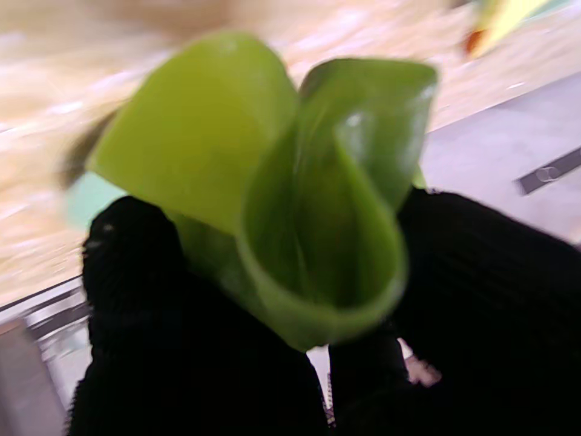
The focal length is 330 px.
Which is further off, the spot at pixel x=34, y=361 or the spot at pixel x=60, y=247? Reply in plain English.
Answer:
the spot at pixel x=34, y=361
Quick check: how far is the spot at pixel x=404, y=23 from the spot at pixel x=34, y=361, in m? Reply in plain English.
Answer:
Roughly 0.532 m.
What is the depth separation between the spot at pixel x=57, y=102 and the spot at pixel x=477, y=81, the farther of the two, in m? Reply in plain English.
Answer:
Depth difference is 0.254 m.
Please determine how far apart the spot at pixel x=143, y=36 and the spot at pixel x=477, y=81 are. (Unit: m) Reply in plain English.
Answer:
~0.411 m
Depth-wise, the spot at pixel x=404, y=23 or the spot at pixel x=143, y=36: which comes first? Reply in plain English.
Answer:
That would be the spot at pixel x=143, y=36.
